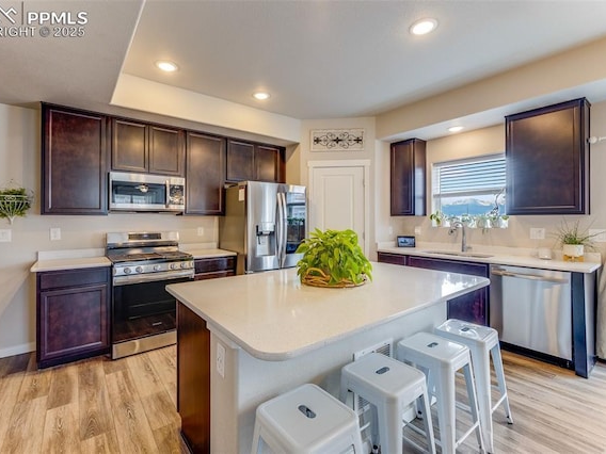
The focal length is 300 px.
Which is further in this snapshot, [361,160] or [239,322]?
[361,160]

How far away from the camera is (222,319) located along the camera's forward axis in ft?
3.99

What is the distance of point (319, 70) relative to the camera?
2889 millimetres

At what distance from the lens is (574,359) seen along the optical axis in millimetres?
2607

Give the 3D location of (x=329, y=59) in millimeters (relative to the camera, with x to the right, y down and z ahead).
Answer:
(229, -1494, 2684)

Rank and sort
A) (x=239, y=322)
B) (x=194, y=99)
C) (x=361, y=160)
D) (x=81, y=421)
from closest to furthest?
(x=239, y=322), (x=81, y=421), (x=194, y=99), (x=361, y=160)

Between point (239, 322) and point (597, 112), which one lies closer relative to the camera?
point (239, 322)

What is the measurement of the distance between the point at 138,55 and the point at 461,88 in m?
3.19

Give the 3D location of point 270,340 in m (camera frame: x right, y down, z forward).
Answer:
(-0.11, 0.39, 1.02)

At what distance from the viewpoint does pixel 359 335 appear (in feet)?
5.55

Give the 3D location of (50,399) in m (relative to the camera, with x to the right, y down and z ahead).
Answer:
(-1.85, 1.27, 2.16)

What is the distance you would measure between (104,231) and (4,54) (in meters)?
1.80

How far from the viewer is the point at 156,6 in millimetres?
1968

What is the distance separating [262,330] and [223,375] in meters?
0.40

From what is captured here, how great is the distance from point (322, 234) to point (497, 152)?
2.92 metres

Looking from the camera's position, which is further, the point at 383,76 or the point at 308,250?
the point at 383,76

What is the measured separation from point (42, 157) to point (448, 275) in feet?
12.0

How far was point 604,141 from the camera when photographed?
2882 millimetres

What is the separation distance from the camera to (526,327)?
2876 mm

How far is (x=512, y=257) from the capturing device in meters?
3.25

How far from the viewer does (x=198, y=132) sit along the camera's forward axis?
3.68 m

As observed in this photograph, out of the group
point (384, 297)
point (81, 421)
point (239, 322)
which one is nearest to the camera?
point (239, 322)

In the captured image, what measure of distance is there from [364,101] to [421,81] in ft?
2.32
